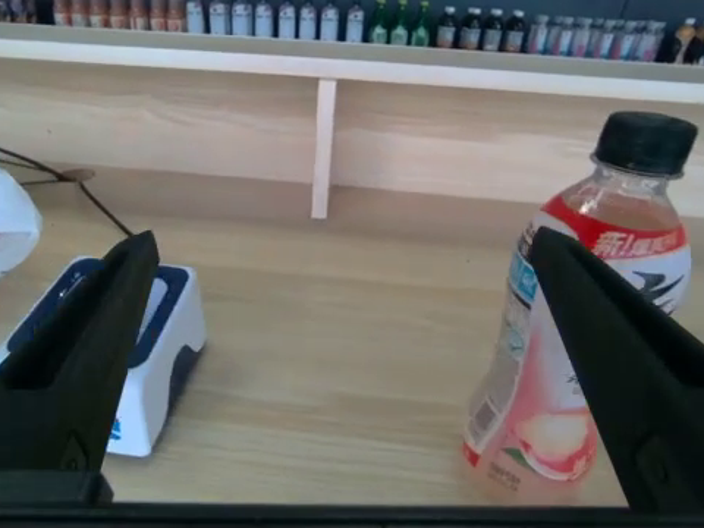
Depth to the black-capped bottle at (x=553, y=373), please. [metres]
0.212 m.
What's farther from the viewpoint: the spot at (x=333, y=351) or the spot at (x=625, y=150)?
The spot at (x=333, y=351).
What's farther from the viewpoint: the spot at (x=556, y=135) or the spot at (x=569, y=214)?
The spot at (x=556, y=135).
